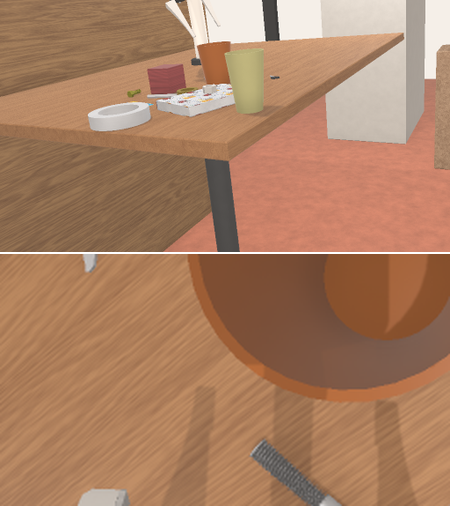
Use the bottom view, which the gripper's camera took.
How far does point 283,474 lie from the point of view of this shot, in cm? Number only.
23.8
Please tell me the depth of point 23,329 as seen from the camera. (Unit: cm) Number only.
29.6
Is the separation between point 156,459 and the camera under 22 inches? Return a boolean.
true
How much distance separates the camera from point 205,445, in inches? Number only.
10.4
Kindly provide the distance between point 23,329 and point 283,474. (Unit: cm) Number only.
15.0
